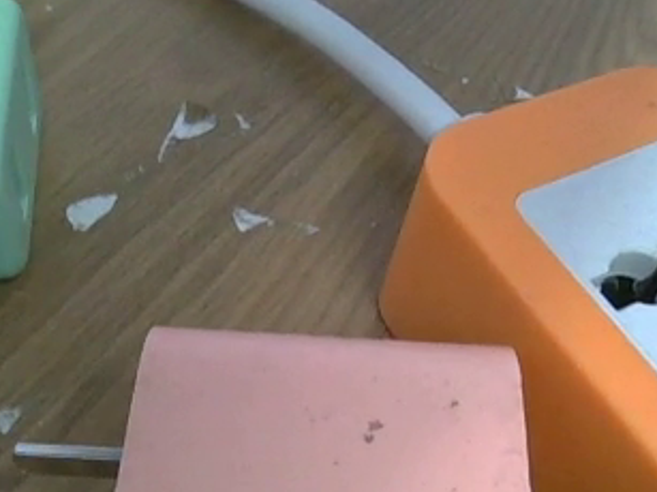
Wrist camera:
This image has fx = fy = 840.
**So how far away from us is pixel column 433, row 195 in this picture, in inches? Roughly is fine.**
approx. 4 inches

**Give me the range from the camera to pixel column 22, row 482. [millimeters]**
approx. 107 millimeters

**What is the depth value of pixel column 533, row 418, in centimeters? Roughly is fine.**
approx. 10 centimeters

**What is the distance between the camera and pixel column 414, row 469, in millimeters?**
approx. 82 millimeters

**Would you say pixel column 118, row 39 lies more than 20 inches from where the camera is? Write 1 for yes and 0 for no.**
0

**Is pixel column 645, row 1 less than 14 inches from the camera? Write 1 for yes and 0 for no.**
1

